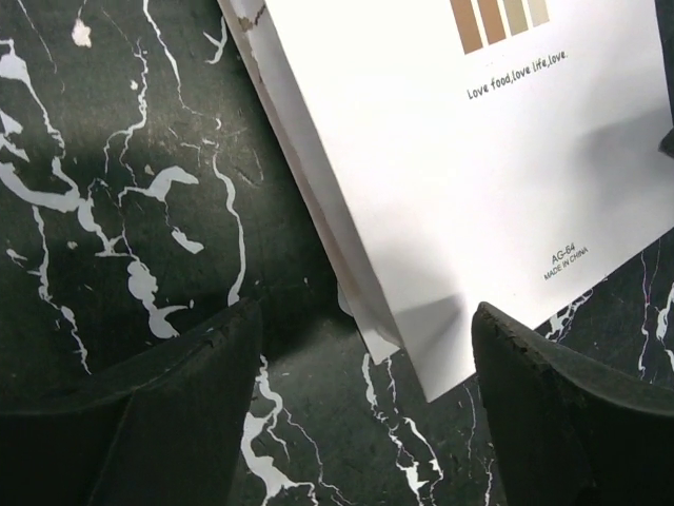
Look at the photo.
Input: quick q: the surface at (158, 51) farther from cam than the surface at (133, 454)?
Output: Yes
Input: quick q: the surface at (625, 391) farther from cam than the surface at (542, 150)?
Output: No
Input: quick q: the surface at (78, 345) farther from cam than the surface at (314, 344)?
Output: No
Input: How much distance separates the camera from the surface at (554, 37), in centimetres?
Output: Roughly 15.4 cm
